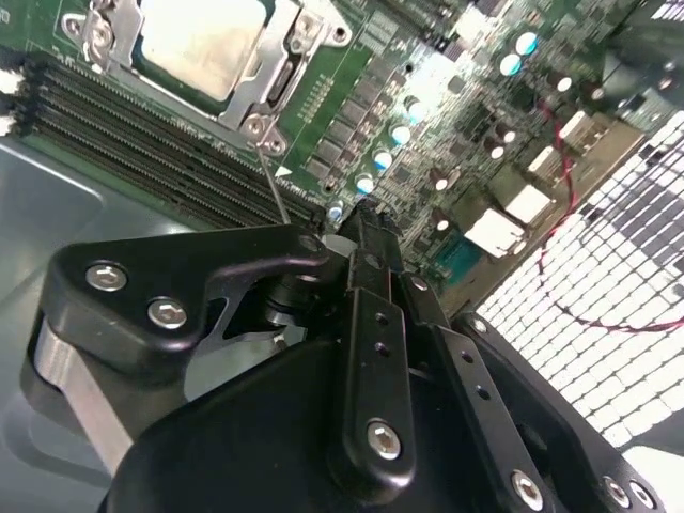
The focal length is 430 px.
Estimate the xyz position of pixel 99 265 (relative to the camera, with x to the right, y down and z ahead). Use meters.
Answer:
(-0.041, 0.002, 0.071)

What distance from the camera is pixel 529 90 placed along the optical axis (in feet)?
0.60

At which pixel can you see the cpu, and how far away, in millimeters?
(203,44), 168 millimeters

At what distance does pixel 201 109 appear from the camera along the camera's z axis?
18.7cm

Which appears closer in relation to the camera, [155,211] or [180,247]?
[180,247]

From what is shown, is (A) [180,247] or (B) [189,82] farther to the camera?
(B) [189,82]

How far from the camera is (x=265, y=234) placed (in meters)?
0.10

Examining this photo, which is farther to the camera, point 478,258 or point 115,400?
point 478,258

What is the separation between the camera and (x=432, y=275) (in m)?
0.23

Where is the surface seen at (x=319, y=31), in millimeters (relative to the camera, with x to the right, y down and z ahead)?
(-8, -90, 170)

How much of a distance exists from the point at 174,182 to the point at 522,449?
18.8 cm

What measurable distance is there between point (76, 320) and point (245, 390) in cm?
2.8

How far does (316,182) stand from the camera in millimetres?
208

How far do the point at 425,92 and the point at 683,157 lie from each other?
3.97 inches

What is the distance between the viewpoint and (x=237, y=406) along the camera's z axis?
0.06m

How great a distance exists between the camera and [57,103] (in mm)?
185

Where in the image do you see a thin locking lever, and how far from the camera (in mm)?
(273, 182), 205 mm

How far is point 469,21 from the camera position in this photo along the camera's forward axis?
155 mm

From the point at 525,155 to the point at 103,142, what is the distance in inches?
7.71
